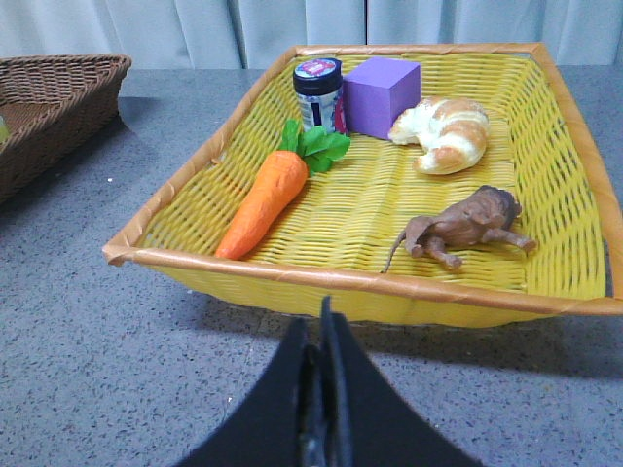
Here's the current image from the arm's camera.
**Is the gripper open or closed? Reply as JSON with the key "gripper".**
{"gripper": "closed"}

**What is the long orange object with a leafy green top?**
It is a toy carrot.

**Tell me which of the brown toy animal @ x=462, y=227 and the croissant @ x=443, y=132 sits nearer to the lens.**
The brown toy animal

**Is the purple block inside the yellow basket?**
Yes, it is.

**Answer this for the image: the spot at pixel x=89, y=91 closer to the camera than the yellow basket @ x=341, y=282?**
Nope

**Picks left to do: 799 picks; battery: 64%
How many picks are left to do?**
There are 799 picks left to do.

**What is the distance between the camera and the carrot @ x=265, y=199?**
0.381 m

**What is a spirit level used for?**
A spirit level is used to check whether a surface is perfectly horizontal or vertical.

